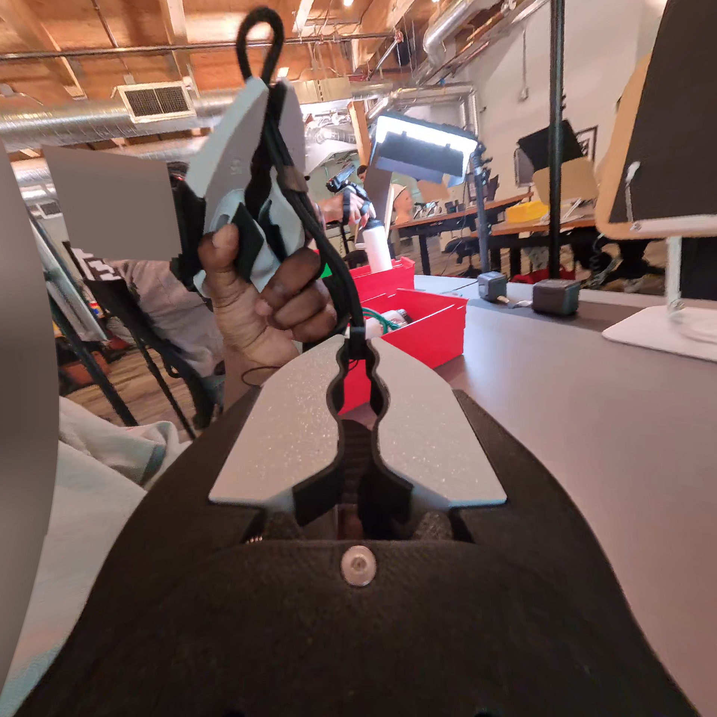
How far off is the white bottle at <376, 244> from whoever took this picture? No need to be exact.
~94 cm

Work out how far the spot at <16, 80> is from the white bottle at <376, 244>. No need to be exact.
~516 cm

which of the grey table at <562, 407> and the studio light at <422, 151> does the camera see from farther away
The studio light

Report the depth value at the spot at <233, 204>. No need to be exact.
~15 cm

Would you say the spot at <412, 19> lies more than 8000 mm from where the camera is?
No

